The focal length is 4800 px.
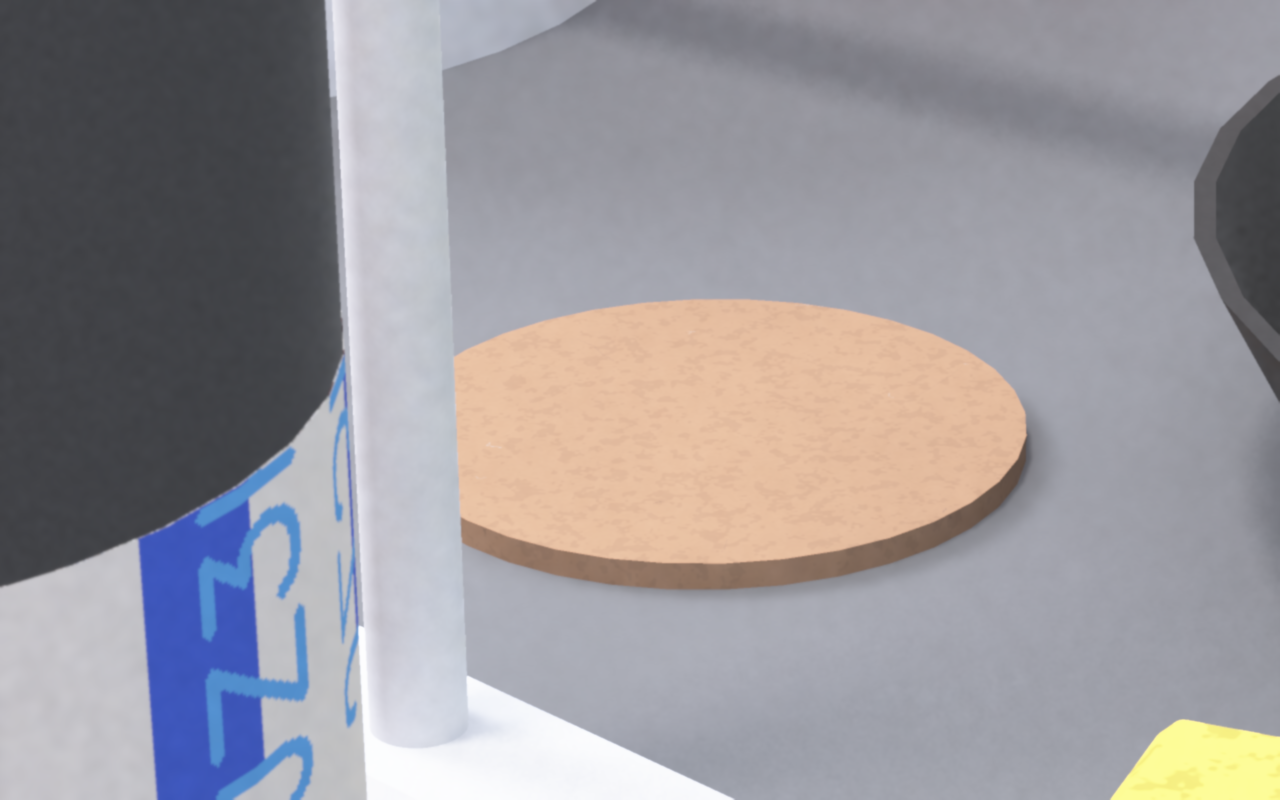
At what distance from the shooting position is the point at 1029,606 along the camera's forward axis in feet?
2.130

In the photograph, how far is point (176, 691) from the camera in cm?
32.5

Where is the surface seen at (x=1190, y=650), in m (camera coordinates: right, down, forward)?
(0.073, 0.033, 0.636)

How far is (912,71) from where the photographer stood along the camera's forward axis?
0.838 m

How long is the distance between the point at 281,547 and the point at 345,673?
1.9 cm

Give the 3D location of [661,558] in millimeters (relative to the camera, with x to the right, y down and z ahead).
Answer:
(3, 22, 656)

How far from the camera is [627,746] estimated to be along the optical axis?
2.019 ft

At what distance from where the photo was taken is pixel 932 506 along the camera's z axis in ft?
2.195

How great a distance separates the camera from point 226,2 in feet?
1.028

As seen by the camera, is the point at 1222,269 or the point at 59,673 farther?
the point at 1222,269

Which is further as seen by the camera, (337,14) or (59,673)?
(337,14)

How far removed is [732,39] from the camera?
85.5 centimetres

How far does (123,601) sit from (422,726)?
0.273 m

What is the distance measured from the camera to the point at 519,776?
0.584 metres

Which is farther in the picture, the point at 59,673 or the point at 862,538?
the point at 862,538

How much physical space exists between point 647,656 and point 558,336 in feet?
0.324

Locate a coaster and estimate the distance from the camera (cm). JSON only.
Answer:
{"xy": [727, 443], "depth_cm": 68.9}
